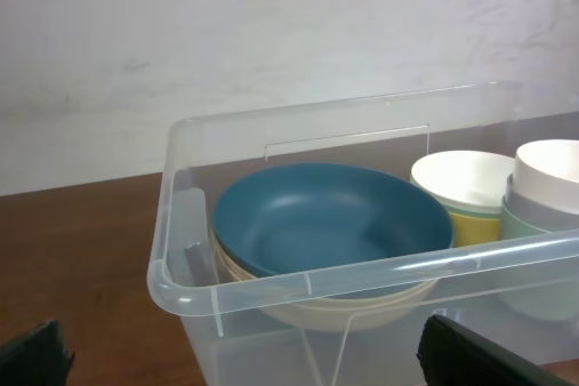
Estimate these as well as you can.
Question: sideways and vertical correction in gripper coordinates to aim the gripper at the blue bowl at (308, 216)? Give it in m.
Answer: 0.065 m right / 0.112 m down

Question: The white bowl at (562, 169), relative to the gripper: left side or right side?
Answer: right

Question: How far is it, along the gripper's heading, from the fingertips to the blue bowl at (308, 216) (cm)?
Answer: approx. 28.1 cm

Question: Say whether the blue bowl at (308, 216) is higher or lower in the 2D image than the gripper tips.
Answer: higher

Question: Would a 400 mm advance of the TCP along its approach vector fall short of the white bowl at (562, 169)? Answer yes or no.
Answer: no

